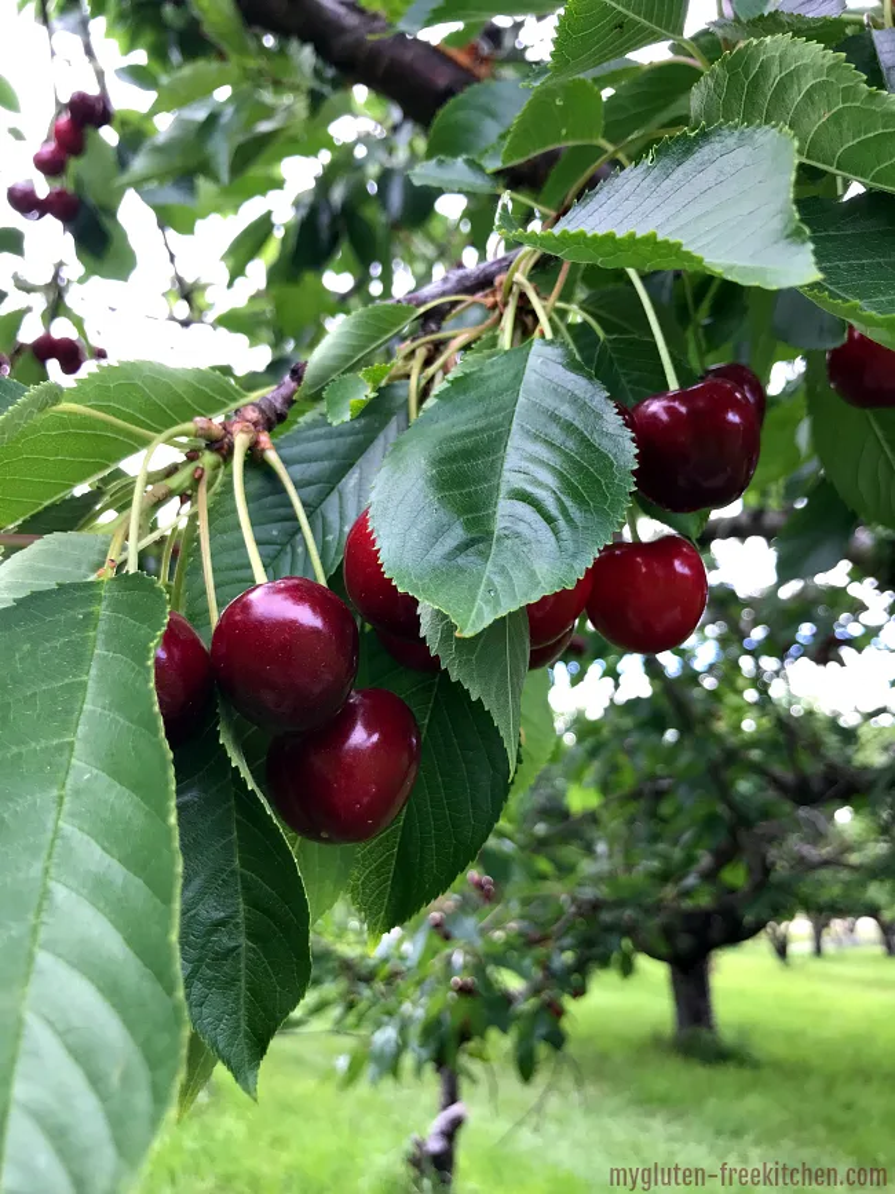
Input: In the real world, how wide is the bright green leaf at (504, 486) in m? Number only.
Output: 0.04
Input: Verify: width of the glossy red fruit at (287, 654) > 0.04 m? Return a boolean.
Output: false
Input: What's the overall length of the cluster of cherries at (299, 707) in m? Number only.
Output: 0.05
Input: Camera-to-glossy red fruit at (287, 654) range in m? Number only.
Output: 0.20
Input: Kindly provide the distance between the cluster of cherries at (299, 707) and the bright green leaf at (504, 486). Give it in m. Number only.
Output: 0.05
